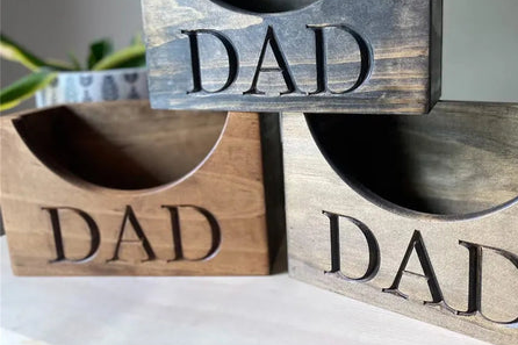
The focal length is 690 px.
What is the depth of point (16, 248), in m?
0.422
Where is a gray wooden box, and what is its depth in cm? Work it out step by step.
Pixel: (299, 20)
Endpoints: (145, 34), (440, 6)
Size in the image = sqrt((440 - 145)^2 + (34 - 6)^2) = 296 px
Real size ≈ 15.8 cm
Depth = focal length * real size / size in the image = 690 * 15.8 / 296 = 36.8 cm
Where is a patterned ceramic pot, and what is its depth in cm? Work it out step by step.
Pixel: (94, 86)
Endpoints: (36, 93), (145, 80)
Size in the image = sqrt((145 - 36)^2 + (93 - 80)^2) = 110 px
Real size ≈ 7.6 cm
Depth = focal length * real size / size in the image = 690 * 7.6 / 110 = 47.7 cm
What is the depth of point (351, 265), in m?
0.376
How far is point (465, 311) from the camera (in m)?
0.345
